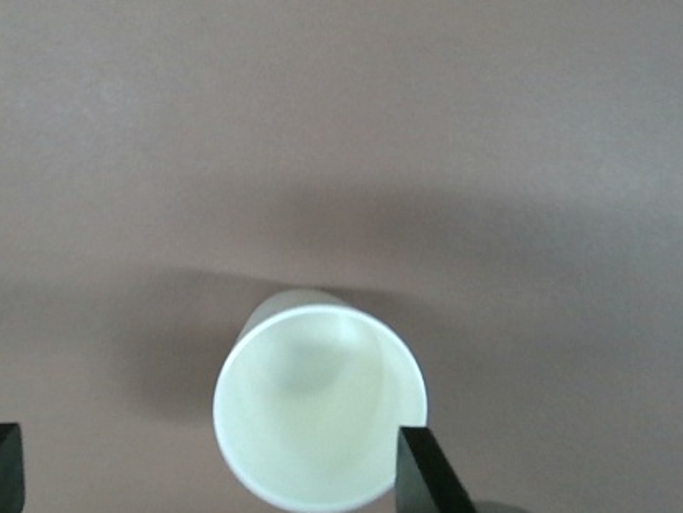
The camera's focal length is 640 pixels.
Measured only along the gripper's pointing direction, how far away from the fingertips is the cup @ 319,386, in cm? around 14.3 cm
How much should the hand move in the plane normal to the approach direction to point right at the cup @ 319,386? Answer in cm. right by 4.4 cm, then down by 3.1 cm
